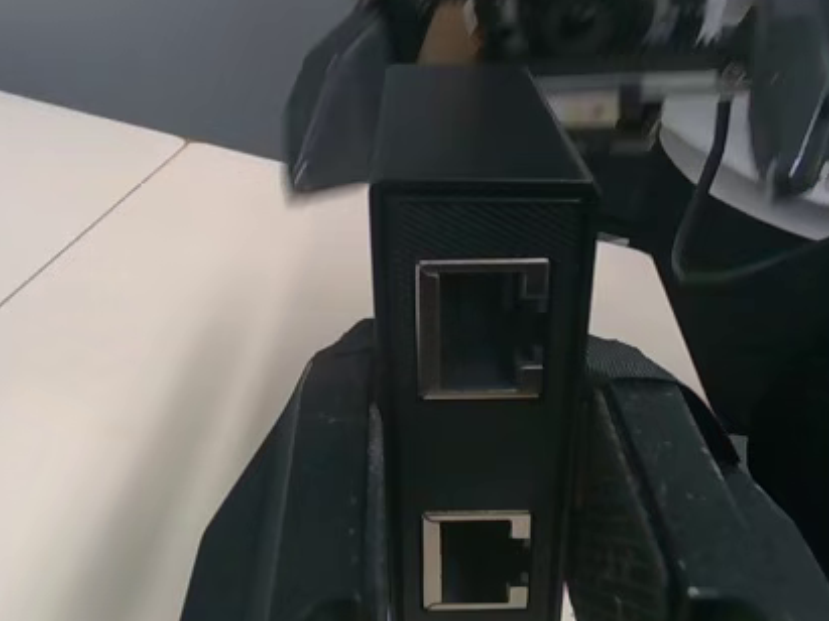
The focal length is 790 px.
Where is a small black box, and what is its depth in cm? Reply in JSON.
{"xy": [483, 198], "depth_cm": 7.2}
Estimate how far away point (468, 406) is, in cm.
7.8
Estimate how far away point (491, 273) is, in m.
0.074
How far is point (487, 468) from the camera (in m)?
0.080
